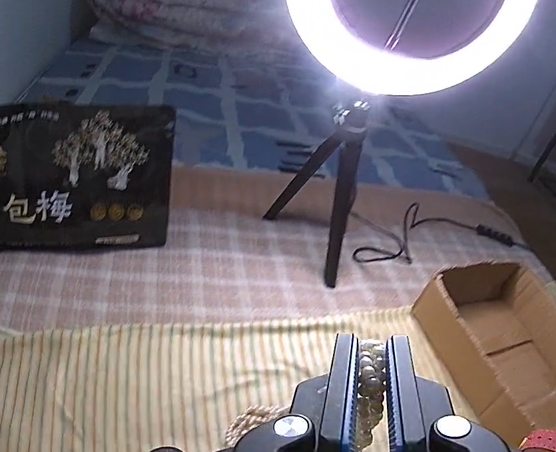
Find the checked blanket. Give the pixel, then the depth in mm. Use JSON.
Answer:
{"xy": [207, 262], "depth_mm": 442}

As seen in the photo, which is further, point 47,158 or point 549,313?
point 549,313

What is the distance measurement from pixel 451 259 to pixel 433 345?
0.620ft

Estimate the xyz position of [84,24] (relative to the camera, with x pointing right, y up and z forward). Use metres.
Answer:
(-0.559, 0.540, 0.939)

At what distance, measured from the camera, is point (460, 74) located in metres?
0.38

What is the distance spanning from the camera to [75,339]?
32.4cm

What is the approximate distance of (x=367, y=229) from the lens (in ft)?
1.85

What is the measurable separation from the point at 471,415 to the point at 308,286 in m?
0.22

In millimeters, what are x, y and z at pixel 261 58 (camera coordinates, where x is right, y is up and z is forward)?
(-63, 466, 1090)

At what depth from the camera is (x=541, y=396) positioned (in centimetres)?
37.0

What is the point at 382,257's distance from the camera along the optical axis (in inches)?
20.51

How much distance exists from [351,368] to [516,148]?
2396 mm

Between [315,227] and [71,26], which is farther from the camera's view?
[71,26]

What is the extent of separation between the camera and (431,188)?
2.459ft

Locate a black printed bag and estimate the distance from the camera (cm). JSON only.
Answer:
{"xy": [70, 179], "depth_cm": 37.2}

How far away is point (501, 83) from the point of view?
69.50 inches

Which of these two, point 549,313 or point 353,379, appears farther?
point 549,313

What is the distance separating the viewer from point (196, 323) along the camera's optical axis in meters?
0.38

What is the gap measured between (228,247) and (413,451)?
1.344ft
